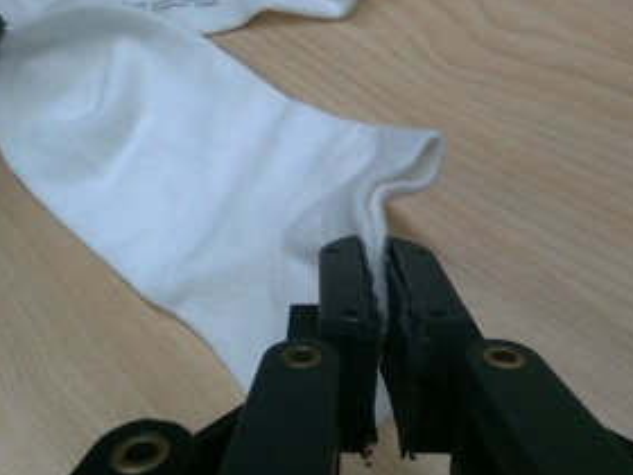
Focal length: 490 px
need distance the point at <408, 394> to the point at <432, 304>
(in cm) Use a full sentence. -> In the real scene, the point at <408, 394> and the point at <432, 304> are separated by 1.5cm, point to point.
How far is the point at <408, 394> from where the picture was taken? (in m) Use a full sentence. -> From the viewpoint of this photo, the point at <408, 394> is 0.077m away.
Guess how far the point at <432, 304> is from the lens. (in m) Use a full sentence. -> The distance between the lens and the point at <432, 304> is 0.078m.
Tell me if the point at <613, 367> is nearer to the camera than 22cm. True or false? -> true
